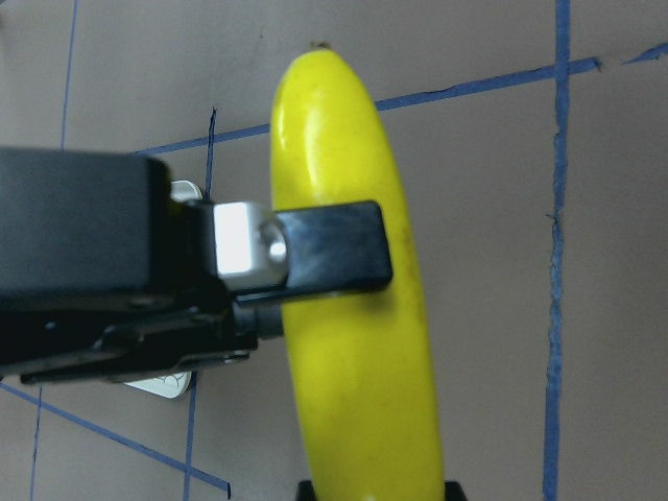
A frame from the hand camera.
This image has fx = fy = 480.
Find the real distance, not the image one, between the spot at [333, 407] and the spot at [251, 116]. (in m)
~0.485 m
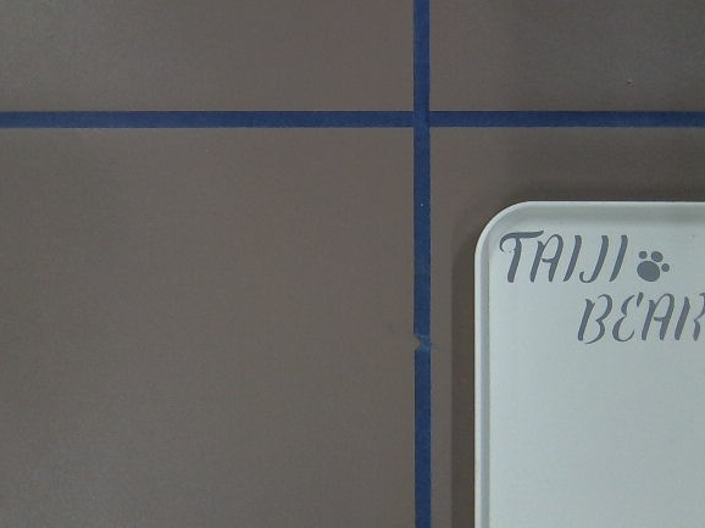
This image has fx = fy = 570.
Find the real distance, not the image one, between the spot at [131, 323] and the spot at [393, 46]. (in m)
~0.232 m
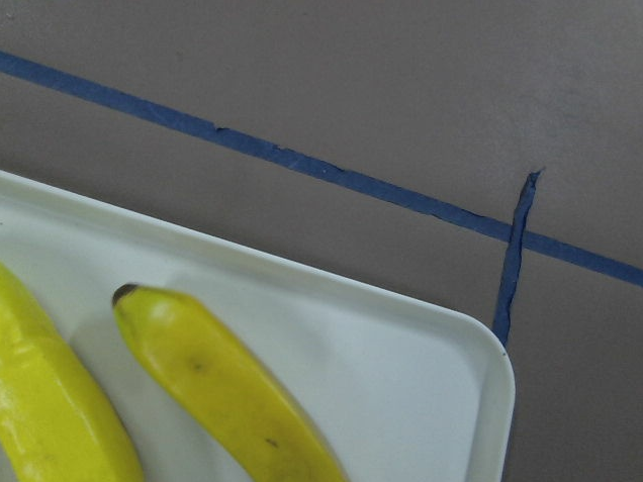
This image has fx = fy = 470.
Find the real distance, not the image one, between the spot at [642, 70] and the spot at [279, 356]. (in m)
~0.279 m
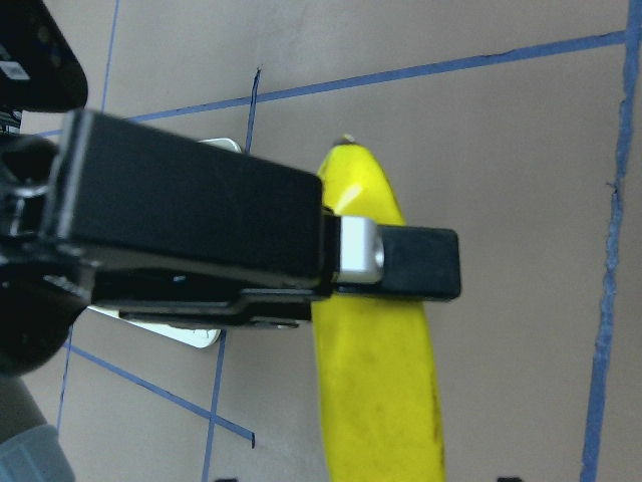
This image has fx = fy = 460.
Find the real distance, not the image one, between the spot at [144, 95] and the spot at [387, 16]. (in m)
~0.448 m
